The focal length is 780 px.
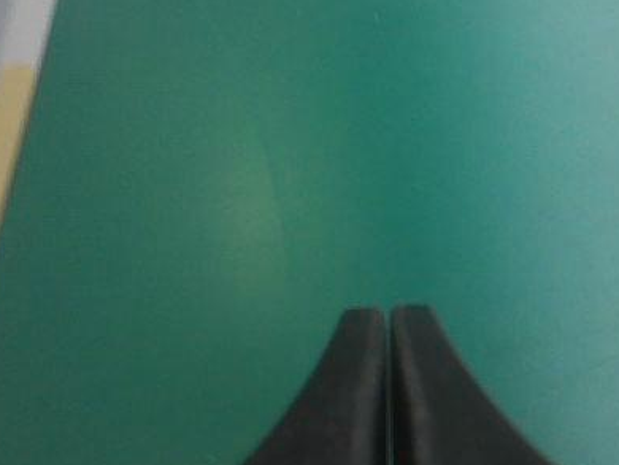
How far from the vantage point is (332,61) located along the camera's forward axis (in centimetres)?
44.1

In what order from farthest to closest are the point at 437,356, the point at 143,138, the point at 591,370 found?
1. the point at 143,138
2. the point at 591,370
3. the point at 437,356

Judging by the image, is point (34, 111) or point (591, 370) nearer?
point (591, 370)

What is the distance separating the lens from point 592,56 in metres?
0.39

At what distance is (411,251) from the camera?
15.01 inches

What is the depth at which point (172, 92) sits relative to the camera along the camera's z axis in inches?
18.49

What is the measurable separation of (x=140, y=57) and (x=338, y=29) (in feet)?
0.42

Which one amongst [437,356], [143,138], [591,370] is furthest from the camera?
[143,138]

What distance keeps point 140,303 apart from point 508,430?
35.3cm

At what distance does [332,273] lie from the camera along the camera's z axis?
15.34 inches

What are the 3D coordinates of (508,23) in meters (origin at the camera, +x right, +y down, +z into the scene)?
(0.108, -0.114, 0.412)

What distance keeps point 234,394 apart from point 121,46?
23.9 cm

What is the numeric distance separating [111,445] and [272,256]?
0.374ft

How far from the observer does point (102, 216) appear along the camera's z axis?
450 mm

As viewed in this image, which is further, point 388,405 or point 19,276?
point 19,276

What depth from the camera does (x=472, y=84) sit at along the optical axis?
0.41 meters

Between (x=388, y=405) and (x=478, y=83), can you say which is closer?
(x=388, y=405)

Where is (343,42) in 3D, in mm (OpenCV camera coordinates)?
(19, -110, 443)

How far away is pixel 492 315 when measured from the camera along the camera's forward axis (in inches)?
14.11

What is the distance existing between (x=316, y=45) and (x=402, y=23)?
52 millimetres

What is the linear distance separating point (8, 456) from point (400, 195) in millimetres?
227

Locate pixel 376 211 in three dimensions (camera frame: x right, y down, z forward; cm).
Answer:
(3.4, -1.0, 39.5)

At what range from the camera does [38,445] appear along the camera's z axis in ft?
1.33
